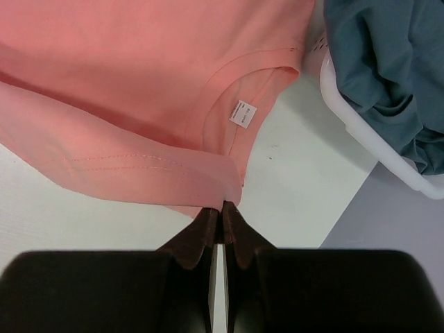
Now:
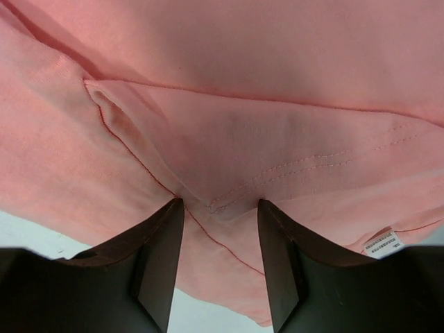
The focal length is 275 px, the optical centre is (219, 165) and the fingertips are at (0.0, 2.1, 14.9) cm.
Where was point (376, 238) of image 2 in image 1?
[235, 109]
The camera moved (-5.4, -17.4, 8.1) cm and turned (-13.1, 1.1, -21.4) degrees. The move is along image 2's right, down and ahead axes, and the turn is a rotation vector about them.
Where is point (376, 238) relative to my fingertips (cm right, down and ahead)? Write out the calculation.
Same point in image 1: (235, 109)
Lens distortion: small
Corrected for the turn = (235, 109) rotated by (13.1, -1.1, 21.4) degrees = (264, 51)
Parallax in y = 51 − 238 = -187 px
Pixels from centre = 51 − 165 = -114 px
Depth = (focal length × move down − pixels from centre × move ahead) / parallax = (275 × (-17.4) − (-114) × 8.1) / (-187) = (-4785 − (-923.4)) / (-187) = -3861.6 / (-187) = 20.7 cm
Right of the camera ≈ 12.0 cm
Down from the camera ≈ 5.6 cm
From the fingertips = (right, down, depth) − fingertips = (12.0, 5.6, 20.7) − (0.0, 2.1, 14.9) = (12.0, 3.5, 5.8) cm
Would the fingertips close on that exact spot? no
